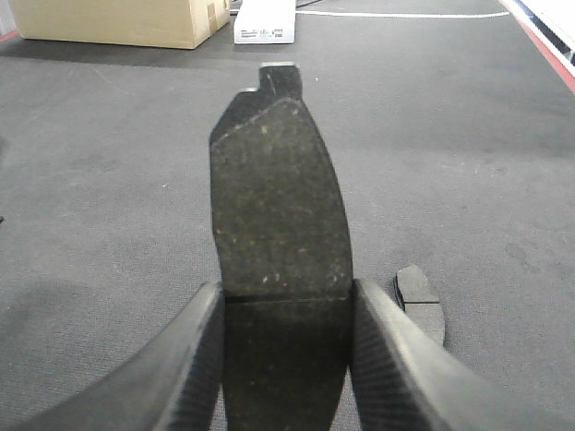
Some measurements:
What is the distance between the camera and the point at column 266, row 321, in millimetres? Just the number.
121

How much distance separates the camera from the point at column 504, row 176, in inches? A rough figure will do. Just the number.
24

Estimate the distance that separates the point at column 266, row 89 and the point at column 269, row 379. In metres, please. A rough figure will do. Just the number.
0.08

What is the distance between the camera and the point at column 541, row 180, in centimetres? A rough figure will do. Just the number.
59

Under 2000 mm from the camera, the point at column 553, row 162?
Yes.

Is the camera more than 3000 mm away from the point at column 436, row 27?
No.

